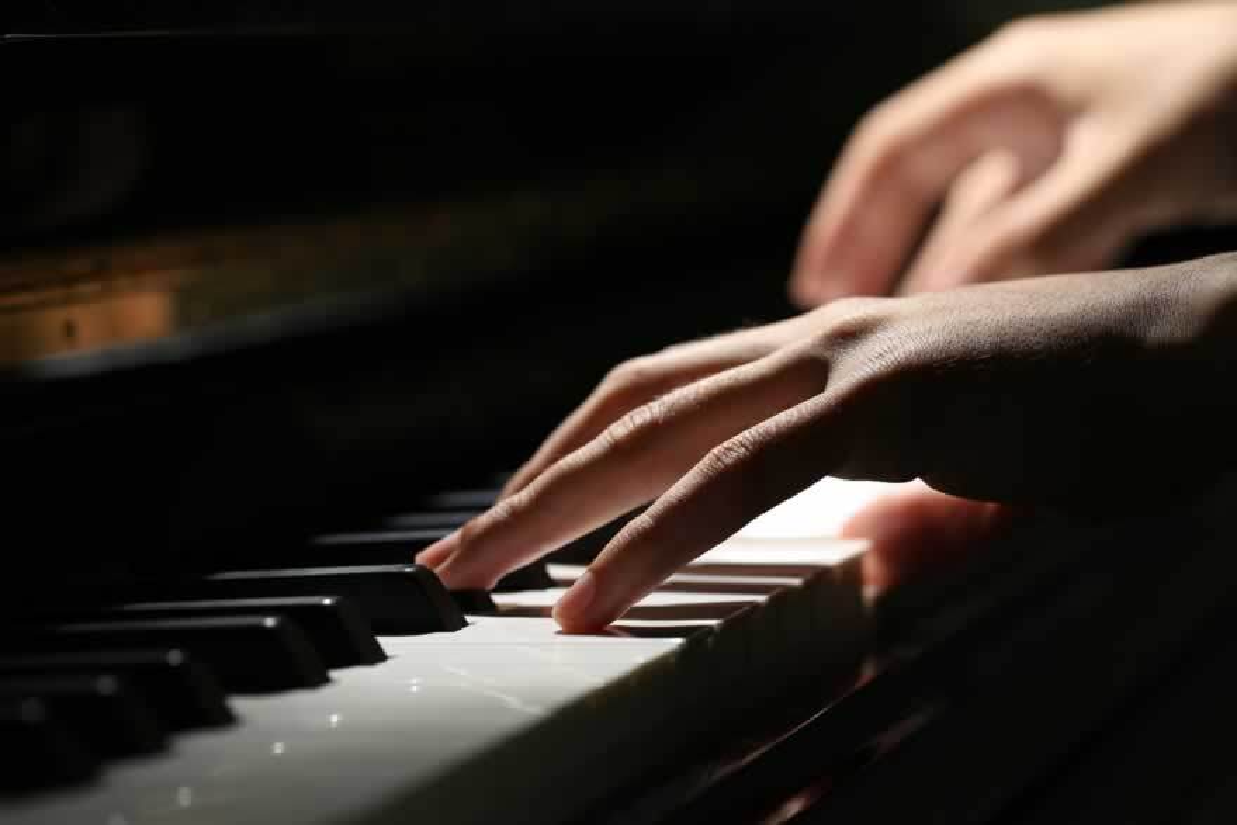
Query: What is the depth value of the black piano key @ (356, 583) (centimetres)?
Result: about 56.3 cm
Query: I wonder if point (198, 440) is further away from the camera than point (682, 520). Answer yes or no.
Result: yes
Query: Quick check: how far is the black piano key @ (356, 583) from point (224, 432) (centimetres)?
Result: about 12.5 cm
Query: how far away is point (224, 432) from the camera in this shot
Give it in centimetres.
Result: about 67.4 cm
